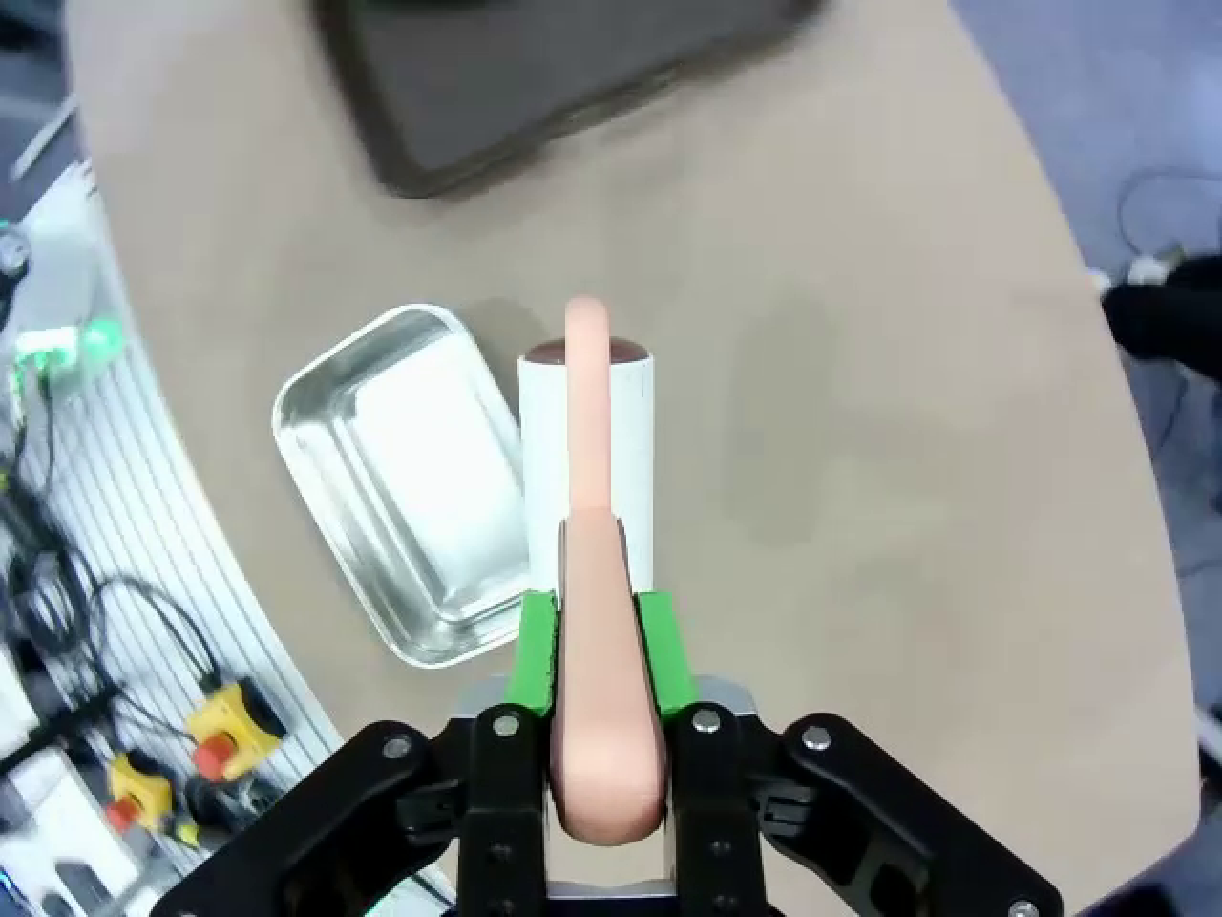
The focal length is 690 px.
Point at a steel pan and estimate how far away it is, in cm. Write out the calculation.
Position in the image: (411, 478)
Endpoints: (346, 338), (506, 642)
Size in pixels = √((506 − 346)² + (642 − 338)²) = 344 px
True size ≈ 18.6 cm
Distance from the camera = focal length × true size / size in pixels = 690 × 18.6 / 344 = 37.3 cm
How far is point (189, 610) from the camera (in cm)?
61.8
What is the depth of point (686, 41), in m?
0.350
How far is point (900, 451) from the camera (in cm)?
38.1
